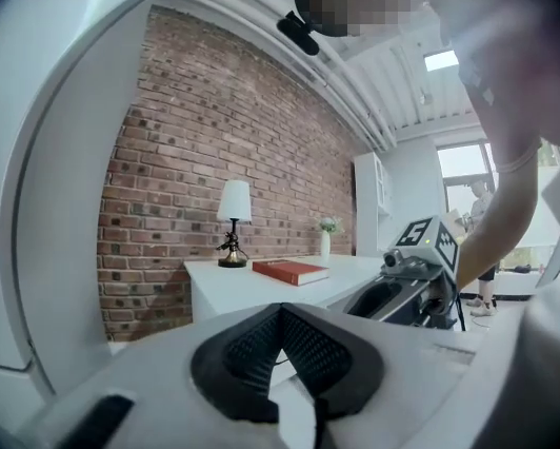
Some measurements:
pixel (x=325, y=189) camera distance: 1445 millimeters
pixel (x=315, y=296)/pixel (x=325, y=160) farther from lens: Pixel (x=325, y=160)
depth to pixel (x=254, y=127): 955 millimeters
pixel (x=221, y=117)/pixel (x=270, y=99) farther from lens: Pixel (x=270, y=99)
